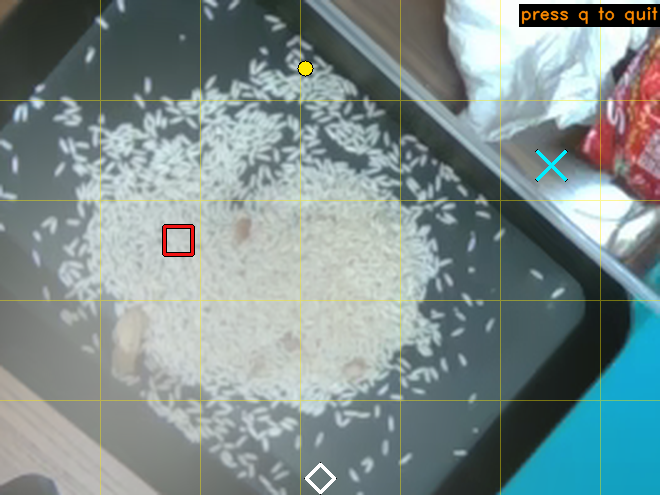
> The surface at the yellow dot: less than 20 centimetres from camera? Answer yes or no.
no
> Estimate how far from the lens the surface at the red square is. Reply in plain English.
The distance between the lens and the surface at the red square is 36.9 centimetres.
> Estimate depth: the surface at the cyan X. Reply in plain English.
From where the picture was taken, the surface at the cyan X is about 34.8 centimetres away.
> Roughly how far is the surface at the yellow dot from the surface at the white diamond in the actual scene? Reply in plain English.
The real-world distance between the surface at the yellow dot and the surface at the white diamond is approximately 18.3 centimetres.
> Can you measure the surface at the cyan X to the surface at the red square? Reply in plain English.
The Euclidean distance from the surface at the cyan X to the surface at the red square measures 16.7 centimetres.
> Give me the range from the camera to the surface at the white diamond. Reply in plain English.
The z-distance from the camera to the surface at the white diamond is 37.1 centimetres.
